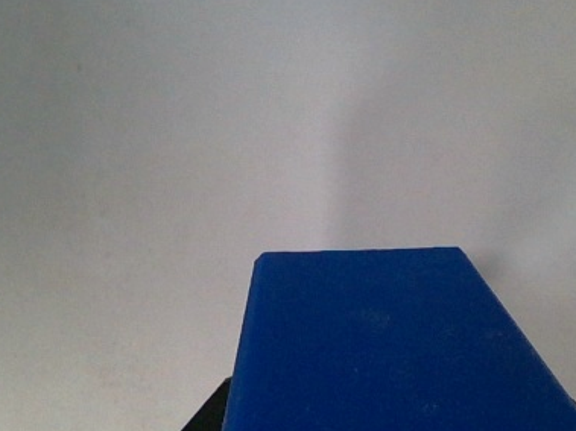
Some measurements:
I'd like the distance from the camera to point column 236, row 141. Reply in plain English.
Point column 236, row 141 lies at roughly 161 millimeters from the camera.
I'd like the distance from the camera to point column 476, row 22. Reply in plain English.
Point column 476, row 22 lies at roughly 157 millimeters from the camera.
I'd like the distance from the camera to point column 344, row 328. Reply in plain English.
Point column 344, row 328 lies at roughly 87 millimeters from the camera.
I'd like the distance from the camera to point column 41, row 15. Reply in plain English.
Point column 41, row 15 lies at roughly 156 millimeters from the camera.
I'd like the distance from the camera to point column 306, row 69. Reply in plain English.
Point column 306, row 69 lies at roughly 158 millimeters from the camera.
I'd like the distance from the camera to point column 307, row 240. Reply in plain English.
Point column 307, row 240 lies at roughly 166 millimeters from the camera.
